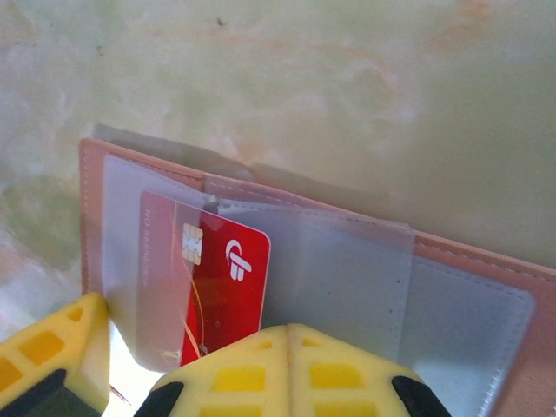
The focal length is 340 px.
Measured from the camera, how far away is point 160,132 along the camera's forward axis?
116 mm

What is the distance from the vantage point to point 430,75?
0.08 metres

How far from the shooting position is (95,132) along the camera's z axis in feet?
0.42

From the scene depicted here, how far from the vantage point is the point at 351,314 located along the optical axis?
3.70 inches

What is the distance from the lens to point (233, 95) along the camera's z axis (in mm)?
101

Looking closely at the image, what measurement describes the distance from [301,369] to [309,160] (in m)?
0.05

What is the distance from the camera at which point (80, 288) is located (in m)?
0.15

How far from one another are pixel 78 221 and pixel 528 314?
0.515ft

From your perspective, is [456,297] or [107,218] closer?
[456,297]

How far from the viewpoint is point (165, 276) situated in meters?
0.12

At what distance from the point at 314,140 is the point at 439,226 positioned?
0.04 m

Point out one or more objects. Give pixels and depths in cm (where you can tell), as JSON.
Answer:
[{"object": "clear pocket", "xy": [339, 269]}, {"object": "red plastic card", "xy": [221, 278], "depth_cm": 10.5}]

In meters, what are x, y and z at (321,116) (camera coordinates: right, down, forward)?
(0.011, -0.025, 0.091)

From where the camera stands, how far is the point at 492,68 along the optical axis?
0.240ft

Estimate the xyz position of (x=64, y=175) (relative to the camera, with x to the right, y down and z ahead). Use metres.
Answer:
(-0.091, -0.014, 0.141)

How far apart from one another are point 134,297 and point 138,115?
0.07m

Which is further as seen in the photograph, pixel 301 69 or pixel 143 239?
pixel 143 239
